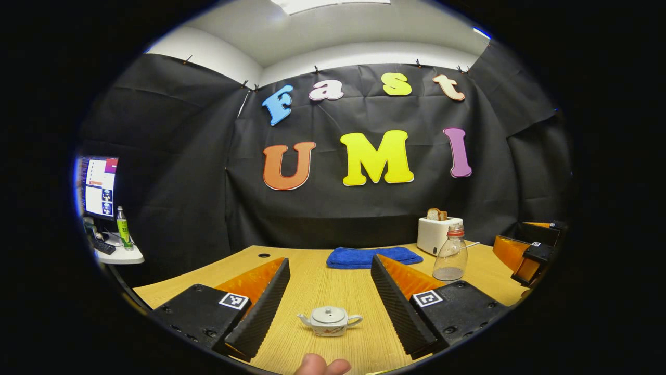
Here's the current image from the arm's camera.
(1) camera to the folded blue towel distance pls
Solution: 0.511 m
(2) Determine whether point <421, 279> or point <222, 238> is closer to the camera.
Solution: point <421, 279>
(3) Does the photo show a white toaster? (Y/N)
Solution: Y
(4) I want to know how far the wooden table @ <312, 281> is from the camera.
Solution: 0.394 m
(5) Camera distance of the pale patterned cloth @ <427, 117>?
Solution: not in frame
